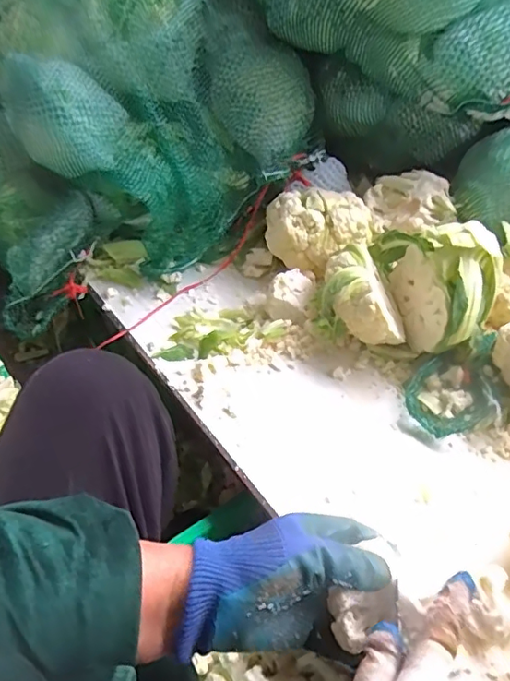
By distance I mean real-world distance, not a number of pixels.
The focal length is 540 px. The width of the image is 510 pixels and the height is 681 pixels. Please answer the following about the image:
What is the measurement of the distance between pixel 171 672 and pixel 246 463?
0.748 feet

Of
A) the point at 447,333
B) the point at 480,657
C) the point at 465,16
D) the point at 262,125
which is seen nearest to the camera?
the point at 480,657

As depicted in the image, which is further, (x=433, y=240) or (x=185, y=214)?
(x=185, y=214)

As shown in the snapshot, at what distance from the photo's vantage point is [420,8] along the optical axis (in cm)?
66.4

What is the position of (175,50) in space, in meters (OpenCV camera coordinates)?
(-0.120, -0.439, 0.813)

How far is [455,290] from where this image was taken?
628mm

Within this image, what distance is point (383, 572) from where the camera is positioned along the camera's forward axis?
37.0 cm

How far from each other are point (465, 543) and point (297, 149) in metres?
0.58

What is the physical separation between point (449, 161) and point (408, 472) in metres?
0.58

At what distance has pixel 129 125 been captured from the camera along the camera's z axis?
82.4 centimetres

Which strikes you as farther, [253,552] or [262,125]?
[262,125]

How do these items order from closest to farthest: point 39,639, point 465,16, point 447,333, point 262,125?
1. point 39,639
2. point 447,333
3. point 465,16
4. point 262,125

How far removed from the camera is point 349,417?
0.66 metres

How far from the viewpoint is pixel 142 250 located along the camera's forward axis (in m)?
0.87

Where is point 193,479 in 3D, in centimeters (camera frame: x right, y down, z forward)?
(-11.8, 26.4, 102.8)

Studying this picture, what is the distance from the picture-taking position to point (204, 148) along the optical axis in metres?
0.81

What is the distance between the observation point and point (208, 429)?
0.63 m

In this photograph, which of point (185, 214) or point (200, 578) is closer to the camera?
point (200, 578)

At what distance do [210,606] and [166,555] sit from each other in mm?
47

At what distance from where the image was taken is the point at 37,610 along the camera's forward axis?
1.082 ft

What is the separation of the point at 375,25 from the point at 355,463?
0.58 metres

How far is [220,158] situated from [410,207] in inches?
11.78

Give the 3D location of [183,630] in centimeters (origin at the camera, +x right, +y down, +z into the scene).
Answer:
(-4.6, 18.5, 34.5)
